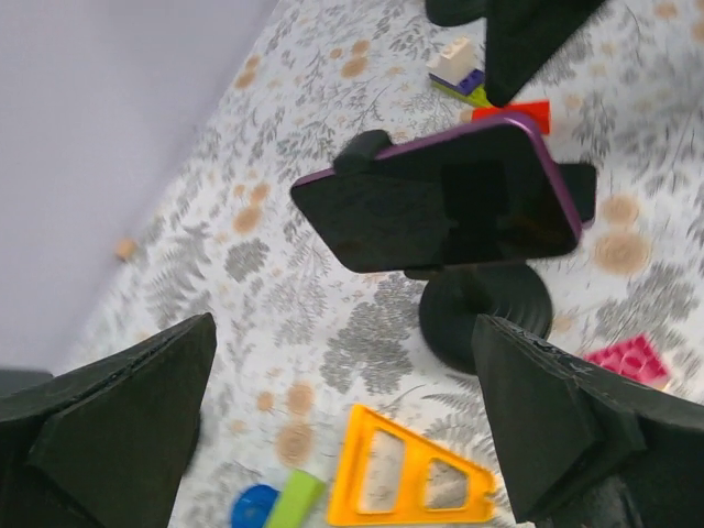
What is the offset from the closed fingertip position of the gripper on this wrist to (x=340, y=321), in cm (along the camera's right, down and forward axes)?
(-0.8, 3.7, 32.0)

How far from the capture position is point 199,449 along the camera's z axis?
0.464 m

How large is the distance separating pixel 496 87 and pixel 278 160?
42.2cm

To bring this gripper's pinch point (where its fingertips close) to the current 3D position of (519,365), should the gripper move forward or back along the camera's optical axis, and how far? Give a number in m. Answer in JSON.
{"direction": "back", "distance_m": 0.038}

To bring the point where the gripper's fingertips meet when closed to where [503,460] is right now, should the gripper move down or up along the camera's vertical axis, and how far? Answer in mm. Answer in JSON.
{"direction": "down", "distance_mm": 31}

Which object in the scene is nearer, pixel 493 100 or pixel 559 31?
pixel 559 31

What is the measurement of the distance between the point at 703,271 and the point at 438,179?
28.1cm

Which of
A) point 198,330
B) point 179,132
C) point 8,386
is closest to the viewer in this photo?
point 198,330

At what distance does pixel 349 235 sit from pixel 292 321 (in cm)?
24.4

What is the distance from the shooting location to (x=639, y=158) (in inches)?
16.70

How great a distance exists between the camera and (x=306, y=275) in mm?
515

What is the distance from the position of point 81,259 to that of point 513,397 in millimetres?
647

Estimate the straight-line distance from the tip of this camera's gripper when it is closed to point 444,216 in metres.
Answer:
0.095

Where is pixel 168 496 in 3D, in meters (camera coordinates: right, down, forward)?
(-0.046, 0.058, 0.116)

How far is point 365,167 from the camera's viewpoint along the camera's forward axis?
0.222 metres

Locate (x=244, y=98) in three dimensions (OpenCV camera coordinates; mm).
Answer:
(-167, -258, 736)

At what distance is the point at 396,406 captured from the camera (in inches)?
15.96

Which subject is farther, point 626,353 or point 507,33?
point 626,353

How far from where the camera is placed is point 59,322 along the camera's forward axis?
0.610 m

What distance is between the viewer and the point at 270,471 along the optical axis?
1.388 feet

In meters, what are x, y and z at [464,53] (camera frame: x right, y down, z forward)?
(0.122, -0.227, 0.512)

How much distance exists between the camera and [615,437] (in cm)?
7.2

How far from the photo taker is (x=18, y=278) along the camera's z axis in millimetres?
559

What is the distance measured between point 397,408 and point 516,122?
293 millimetres

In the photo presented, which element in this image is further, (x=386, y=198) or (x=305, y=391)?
(x=305, y=391)

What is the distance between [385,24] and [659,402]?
70.1cm

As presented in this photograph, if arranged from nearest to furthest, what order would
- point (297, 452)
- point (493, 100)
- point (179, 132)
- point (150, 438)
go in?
point (150, 438) → point (493, 100) → point (297, 452) → point (179, 132)
